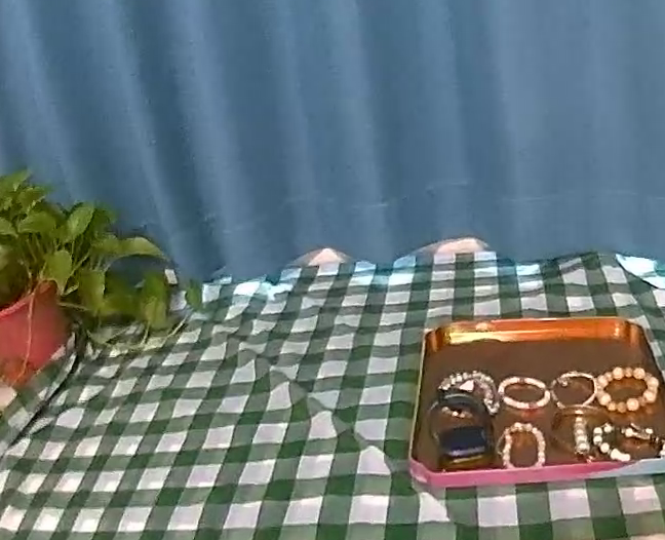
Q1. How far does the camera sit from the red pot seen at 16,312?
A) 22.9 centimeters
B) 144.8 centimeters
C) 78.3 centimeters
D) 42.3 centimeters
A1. C

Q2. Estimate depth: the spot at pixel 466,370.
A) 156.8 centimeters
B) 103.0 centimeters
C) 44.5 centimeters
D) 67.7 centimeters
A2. D

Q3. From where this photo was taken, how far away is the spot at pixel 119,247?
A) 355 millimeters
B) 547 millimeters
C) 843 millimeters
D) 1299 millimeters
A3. C

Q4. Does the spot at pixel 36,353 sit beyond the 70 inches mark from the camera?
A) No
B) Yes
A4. A

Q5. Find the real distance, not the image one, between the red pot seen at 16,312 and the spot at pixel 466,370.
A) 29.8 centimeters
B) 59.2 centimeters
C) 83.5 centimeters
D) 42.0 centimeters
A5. B

